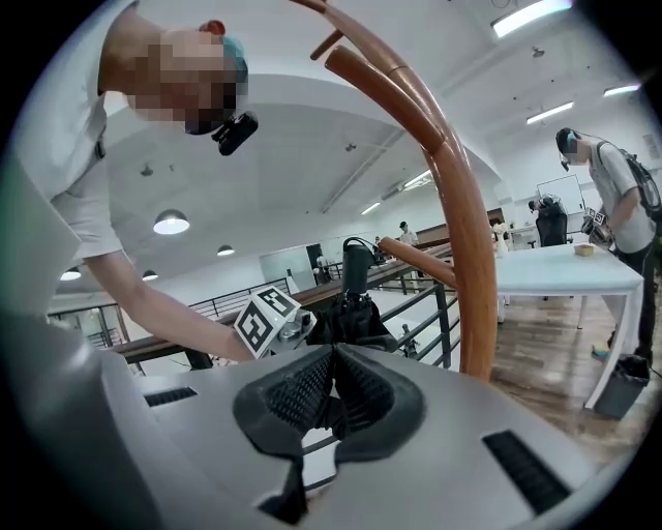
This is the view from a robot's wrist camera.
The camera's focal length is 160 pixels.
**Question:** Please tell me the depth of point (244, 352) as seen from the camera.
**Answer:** about 24.6 cm

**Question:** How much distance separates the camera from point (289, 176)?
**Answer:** about 367.4 cm

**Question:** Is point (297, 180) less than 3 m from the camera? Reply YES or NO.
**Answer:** NO

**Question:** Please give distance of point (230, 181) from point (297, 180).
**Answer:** about 174.8 cm

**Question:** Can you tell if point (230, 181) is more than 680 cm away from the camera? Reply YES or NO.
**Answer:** NO

